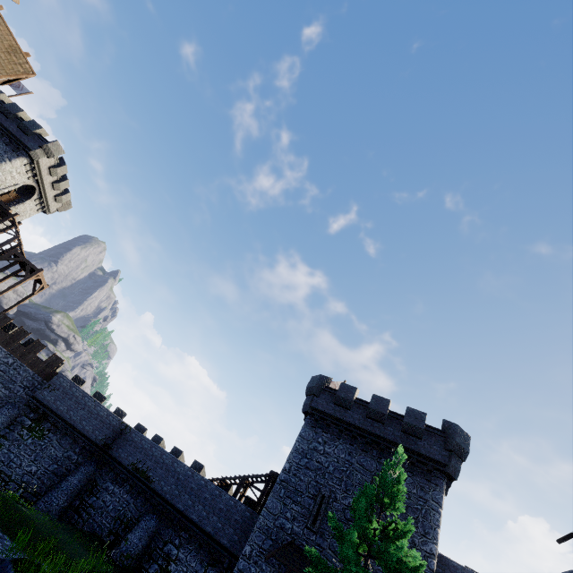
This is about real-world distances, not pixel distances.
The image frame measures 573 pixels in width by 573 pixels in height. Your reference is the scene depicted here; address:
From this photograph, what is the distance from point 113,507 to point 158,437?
26.3 feet

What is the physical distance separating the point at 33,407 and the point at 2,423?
2.13 metres

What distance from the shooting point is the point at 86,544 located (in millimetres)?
18922

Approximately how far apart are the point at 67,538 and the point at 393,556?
19751 mm

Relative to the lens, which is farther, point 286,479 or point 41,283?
point 41,283

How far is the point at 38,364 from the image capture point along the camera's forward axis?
88.5ft

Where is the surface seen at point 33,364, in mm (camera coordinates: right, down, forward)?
(-23643, 7323, 26781)

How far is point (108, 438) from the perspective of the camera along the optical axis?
27.0 metres

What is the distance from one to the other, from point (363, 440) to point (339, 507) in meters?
4.48

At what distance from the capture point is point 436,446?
19.2 m

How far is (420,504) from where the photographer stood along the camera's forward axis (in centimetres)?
1742

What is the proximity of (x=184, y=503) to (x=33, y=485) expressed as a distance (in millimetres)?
13193

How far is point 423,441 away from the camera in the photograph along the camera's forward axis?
19547 mm

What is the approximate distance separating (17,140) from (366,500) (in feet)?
144

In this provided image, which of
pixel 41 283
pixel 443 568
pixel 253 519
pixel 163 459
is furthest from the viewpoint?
pixel 41 283

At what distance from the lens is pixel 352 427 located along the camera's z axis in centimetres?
2114

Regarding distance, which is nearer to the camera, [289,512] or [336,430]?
[289,512]

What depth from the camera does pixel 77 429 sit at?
26.1m

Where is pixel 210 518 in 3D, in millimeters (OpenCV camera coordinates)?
(-5591, 17169, 21172)

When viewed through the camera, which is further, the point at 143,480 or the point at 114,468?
the point at 114,468

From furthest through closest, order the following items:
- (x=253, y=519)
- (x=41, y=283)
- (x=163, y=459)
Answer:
(x=41, y=283), (x=163, y=459), (x=253, y=519)

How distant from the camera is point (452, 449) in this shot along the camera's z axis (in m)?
18.6

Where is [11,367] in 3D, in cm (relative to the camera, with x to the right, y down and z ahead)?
(-2495, 734, 2597)
